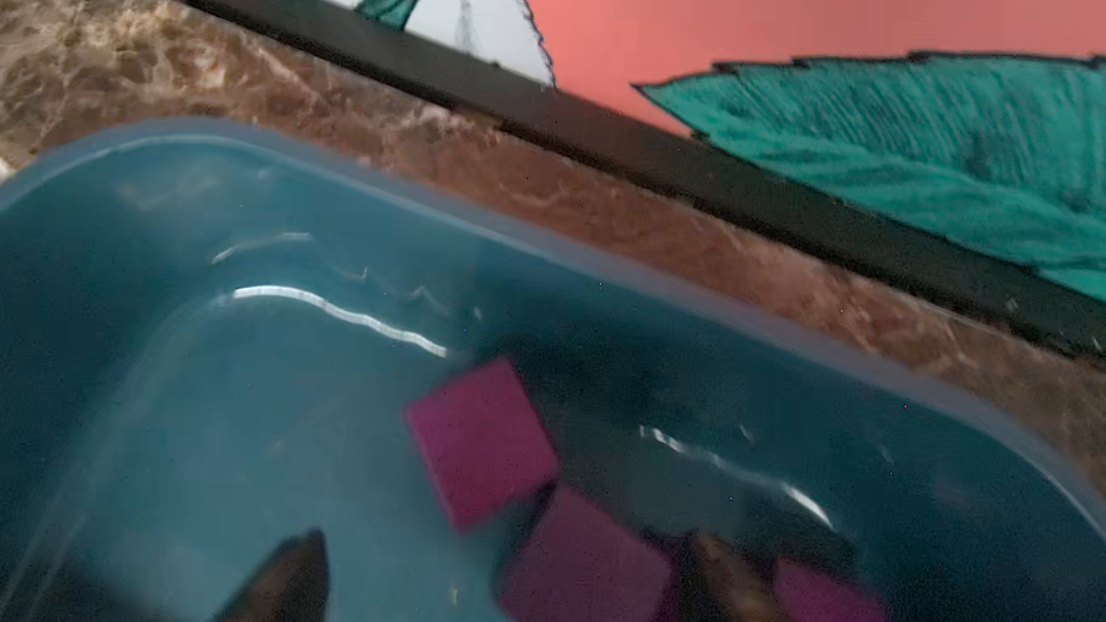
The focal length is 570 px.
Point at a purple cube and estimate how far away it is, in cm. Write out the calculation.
Location: (477, 427)
Opposite edges: (429, 469), (536, 416)
Apparent span = √((536 − 429)² + (469 − 416)²) = 119 px
Physical span ≈ 2.8 cm
Distance from the camera = focal length × physical span ÷ apparent span = 570 × 2.8 ÷ 119 = 13.4 cm
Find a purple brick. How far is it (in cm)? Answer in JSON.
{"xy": [838, 614], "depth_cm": 14.2}
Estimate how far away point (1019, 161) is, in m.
0.189
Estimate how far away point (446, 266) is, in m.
0.138
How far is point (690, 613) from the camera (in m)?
0.093
